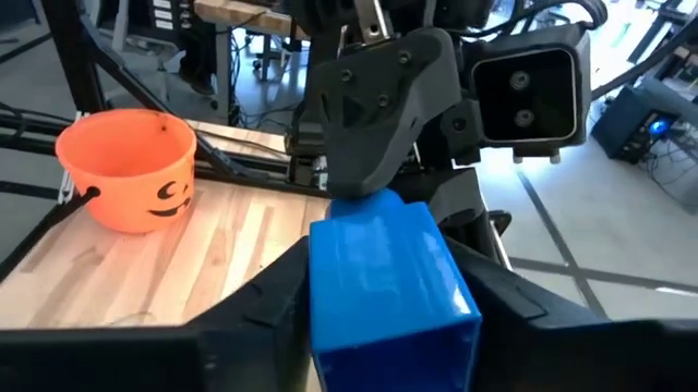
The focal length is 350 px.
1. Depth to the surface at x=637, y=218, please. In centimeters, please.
Somewhere near 234.6 cm.
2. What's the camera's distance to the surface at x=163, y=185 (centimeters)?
49.3 cm.
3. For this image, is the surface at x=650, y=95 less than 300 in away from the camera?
yes
